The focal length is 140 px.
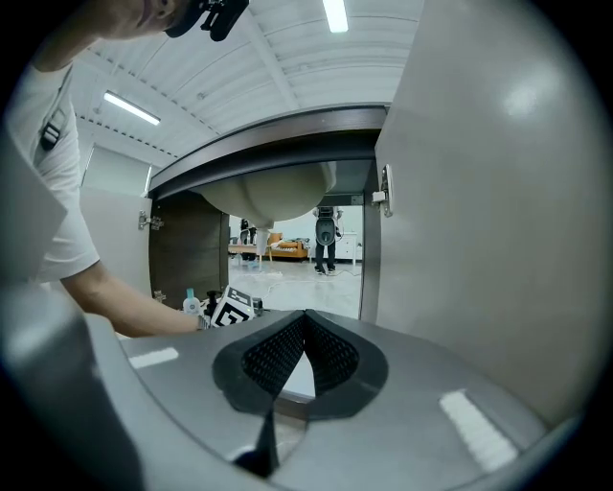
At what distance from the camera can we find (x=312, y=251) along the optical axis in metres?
4.23

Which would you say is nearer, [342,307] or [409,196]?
[409,196]

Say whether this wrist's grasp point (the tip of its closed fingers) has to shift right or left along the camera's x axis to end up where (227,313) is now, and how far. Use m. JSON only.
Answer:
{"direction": "left", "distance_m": 0.137}

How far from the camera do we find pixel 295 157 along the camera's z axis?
0.733 feet

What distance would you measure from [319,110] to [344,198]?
46.2 cm

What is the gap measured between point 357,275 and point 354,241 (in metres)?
1.35

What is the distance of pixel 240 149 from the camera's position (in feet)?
0.75

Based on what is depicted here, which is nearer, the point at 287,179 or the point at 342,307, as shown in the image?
the point at 287,179

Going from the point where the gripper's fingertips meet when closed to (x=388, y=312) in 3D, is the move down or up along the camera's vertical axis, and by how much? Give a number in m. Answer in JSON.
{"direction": "down", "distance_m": 0.032}

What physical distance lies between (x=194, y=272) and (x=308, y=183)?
0.67 m

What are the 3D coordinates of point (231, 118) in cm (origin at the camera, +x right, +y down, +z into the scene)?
(-147.9, -244.5, 218.6)

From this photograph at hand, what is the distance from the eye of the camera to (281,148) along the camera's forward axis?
21.7cm

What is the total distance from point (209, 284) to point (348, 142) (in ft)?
2.79

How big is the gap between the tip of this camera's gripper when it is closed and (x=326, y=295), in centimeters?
145.6

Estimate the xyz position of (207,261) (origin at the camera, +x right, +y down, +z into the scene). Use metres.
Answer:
(-0.510, 0.108, 0.666)

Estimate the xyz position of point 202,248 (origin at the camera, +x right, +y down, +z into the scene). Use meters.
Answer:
(-0.516, 0.042, 0.637)

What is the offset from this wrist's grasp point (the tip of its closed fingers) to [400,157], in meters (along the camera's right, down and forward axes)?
(0.098, -0.132, 0.005)

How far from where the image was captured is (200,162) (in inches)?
10.24

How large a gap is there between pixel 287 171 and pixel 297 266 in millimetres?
2925

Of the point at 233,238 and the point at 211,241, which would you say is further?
the point at 233,238

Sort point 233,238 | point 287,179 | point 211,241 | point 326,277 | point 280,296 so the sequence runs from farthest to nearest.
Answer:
point 233,238 > point 326,277 > point 280,296 > point 211,241 > point 287,179

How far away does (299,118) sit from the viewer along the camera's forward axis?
20.1 centimetres

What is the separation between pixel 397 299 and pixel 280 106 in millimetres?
3181

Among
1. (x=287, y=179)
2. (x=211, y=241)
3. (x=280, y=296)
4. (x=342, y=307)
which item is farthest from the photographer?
(x=280, y=296)

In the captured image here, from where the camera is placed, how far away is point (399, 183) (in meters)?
0.12

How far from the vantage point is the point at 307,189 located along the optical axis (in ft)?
1.31

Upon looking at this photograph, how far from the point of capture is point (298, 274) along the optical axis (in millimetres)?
2375
